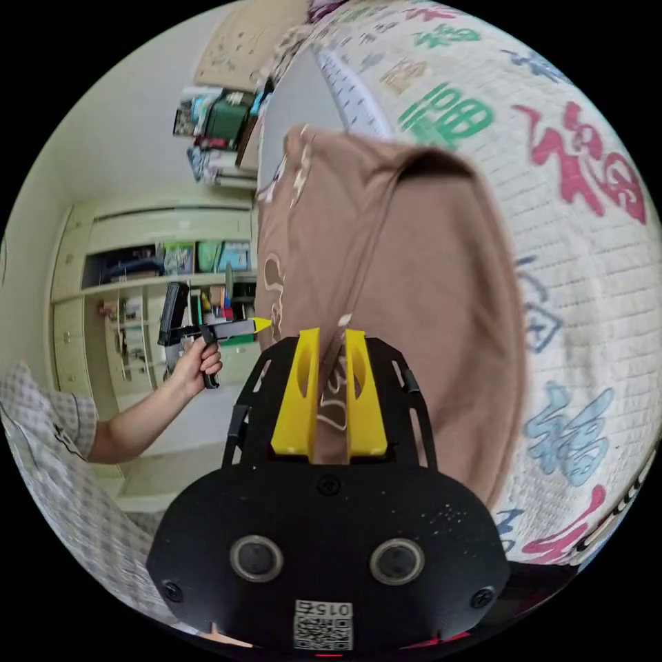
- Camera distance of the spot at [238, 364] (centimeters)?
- 226.7 centimeters.
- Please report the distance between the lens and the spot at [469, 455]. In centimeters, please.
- That's 14.1 centimeters.
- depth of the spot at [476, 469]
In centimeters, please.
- Around 13.4 centimeters.
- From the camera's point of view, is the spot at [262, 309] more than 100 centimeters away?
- No.
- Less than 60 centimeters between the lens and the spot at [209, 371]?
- Yes.
